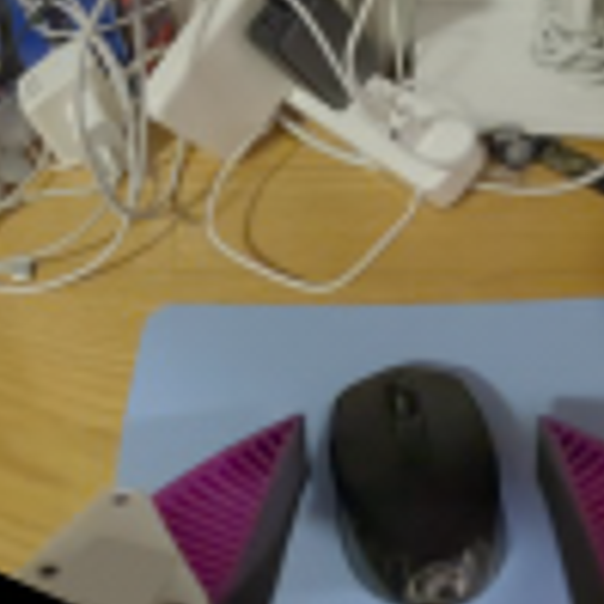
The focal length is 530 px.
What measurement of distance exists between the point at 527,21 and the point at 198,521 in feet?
1.272

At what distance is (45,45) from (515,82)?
349 mm

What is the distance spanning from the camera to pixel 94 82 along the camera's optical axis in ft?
1.016

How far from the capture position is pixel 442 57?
32.2 centimetres

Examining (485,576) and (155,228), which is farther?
(155,228)

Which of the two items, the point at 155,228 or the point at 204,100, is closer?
the point at 204,100

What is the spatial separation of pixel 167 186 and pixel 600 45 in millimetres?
298

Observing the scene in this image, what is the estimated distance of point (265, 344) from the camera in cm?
25.1

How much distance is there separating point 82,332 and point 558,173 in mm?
284

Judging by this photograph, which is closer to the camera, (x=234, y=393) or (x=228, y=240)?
(x=234, y=393)

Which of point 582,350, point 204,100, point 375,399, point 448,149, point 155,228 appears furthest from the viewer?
point 155,228

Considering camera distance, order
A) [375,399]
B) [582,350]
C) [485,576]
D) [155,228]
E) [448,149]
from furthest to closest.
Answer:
1. [155,228]
2. [448,149]
3. [582,350]
4. [375,399]
5. [485,576]

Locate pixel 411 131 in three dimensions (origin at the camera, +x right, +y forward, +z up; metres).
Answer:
(0.055, 0.262, 0.088)

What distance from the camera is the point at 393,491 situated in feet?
0.546

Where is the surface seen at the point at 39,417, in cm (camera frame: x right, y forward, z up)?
(-13.9, 24.9, -6.4)

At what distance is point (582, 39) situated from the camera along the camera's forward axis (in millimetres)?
276

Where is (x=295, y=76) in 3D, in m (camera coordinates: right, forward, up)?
(-0.007, 0.270, 0.120)

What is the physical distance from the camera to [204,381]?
0.807 ft

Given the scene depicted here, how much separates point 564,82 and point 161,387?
0.301 meters

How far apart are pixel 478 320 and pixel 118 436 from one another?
0.588 ft

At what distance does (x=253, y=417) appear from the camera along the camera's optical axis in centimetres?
23.3

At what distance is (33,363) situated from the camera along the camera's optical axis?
267 millimetres

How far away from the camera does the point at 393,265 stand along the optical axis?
0.266 m
